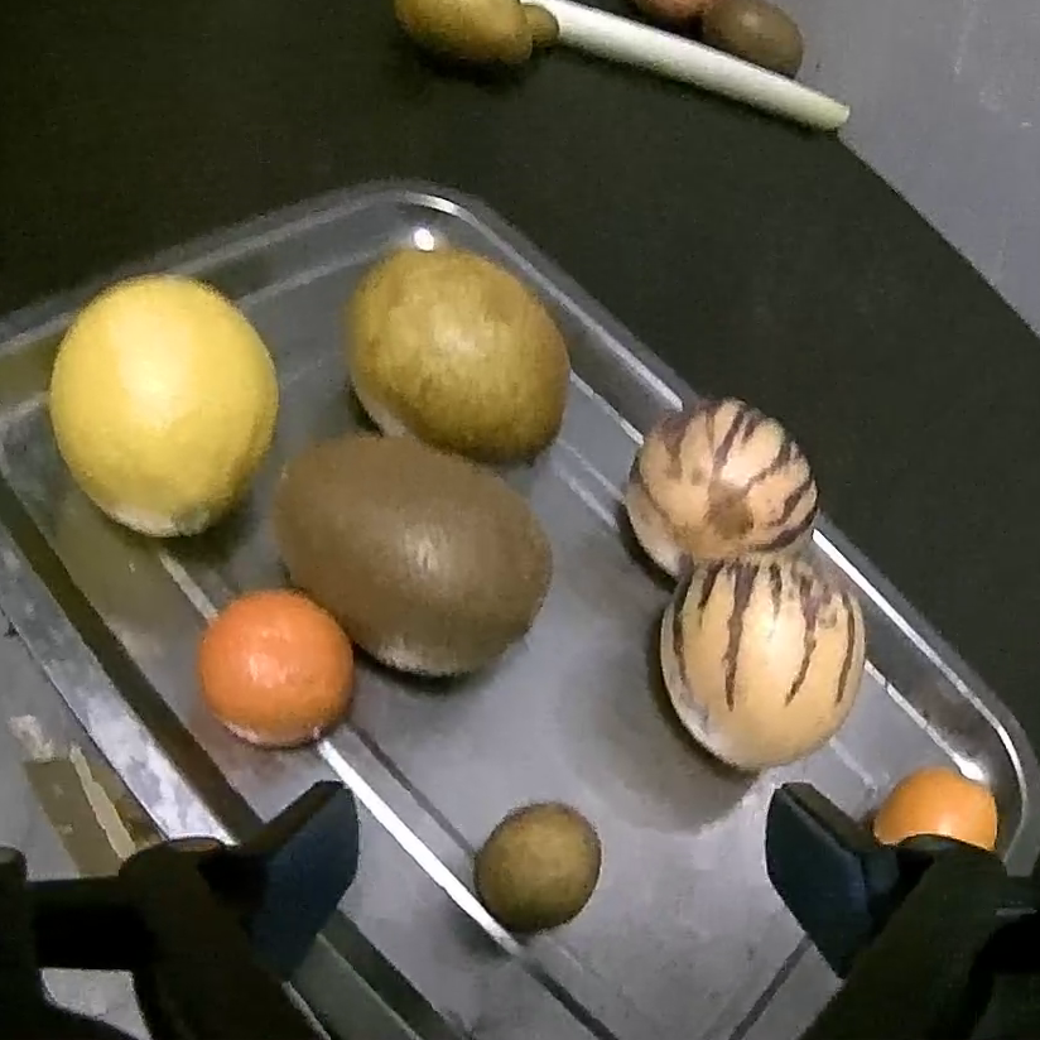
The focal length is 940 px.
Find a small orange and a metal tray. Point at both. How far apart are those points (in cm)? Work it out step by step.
Small orange: pixel (275, 664), depth ≈ 18.9 cm
Metal tray: pixel (682, 954), depth ≈ 21.6 cm
Gap across the image ≈ 11.5 cm
Depth gap = 21.6 − 18.9 = 2.7 cm
Straight-line distance = √(gap across the image² + depth gap²) = √(11.5² + 2.7²) = 11.8 cm
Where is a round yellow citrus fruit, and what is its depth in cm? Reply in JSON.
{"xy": [163, 390], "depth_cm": 18.6}
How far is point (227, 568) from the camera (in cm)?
22.6
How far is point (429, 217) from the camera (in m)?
0.310
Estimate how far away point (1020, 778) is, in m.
0.267
